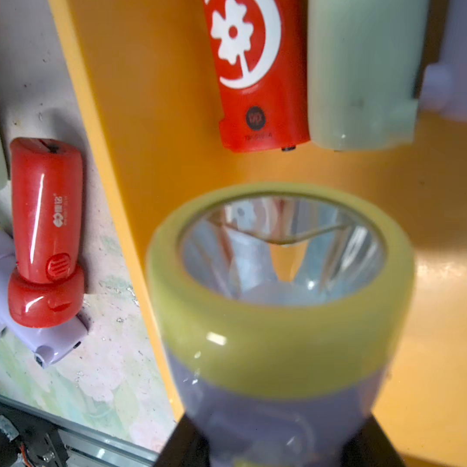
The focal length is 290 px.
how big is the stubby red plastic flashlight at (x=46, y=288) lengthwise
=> 12.4cm
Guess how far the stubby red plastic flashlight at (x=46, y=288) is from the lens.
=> 20.5cm
